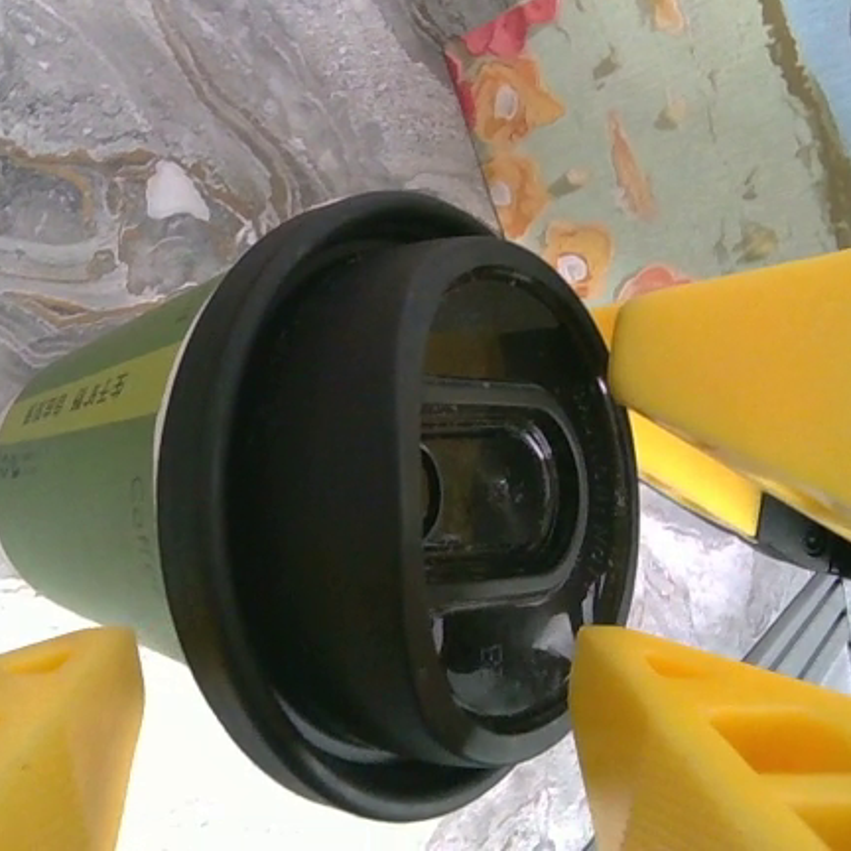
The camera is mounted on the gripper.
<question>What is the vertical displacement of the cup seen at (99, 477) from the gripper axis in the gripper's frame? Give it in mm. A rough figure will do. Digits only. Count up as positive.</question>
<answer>+5</answer>
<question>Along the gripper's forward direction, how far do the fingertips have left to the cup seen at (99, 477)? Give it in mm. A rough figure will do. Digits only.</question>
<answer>34</answer>
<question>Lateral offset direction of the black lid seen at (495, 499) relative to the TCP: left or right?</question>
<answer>right</answer>
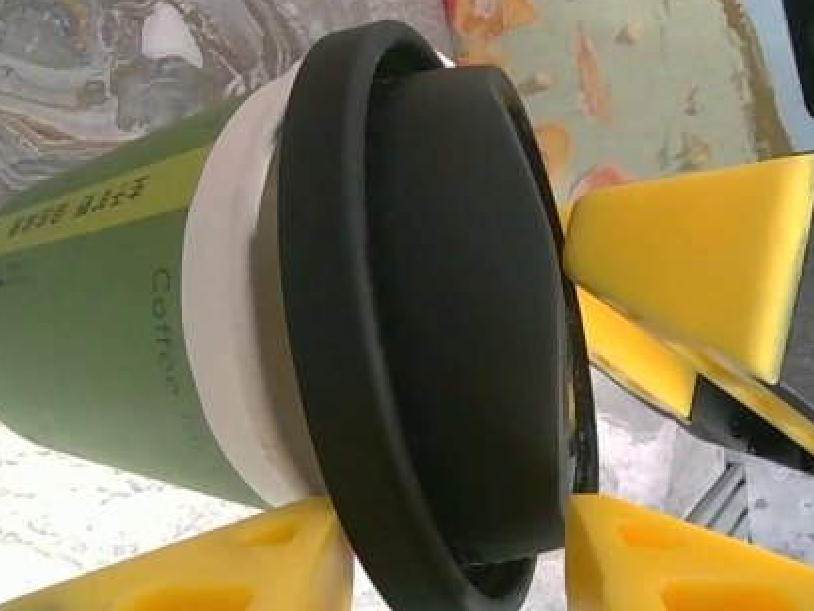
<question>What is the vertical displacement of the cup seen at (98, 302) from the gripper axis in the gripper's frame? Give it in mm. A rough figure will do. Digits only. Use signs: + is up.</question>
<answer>+12</answer>
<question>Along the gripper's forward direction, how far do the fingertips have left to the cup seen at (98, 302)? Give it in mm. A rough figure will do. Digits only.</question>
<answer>35</answer>
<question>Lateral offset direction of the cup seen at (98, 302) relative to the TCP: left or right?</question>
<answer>left</answer>
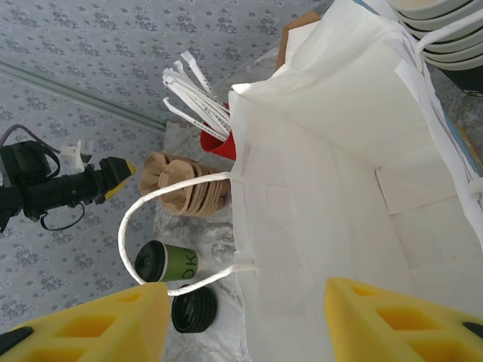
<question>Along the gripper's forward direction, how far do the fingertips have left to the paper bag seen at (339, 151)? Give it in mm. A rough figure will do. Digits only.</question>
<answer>249</answer>
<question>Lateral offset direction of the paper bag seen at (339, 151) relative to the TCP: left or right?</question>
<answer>right</answer>
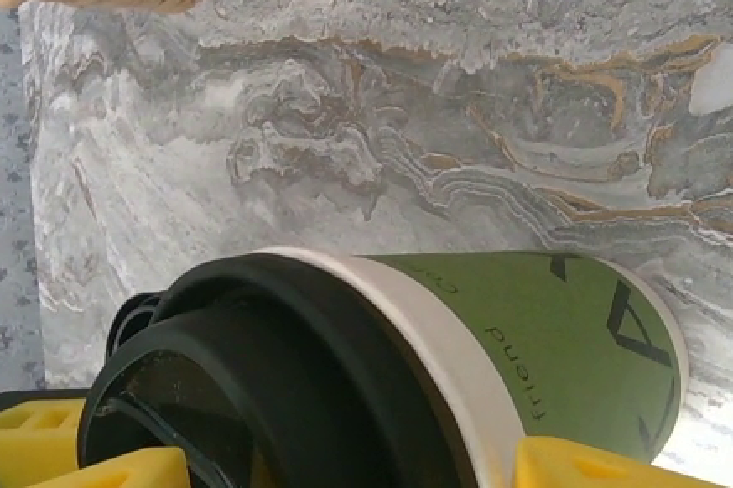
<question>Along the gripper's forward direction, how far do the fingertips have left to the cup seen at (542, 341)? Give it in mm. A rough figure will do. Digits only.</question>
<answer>32</answer>
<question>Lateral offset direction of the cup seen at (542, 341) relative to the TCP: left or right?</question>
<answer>right</answer>
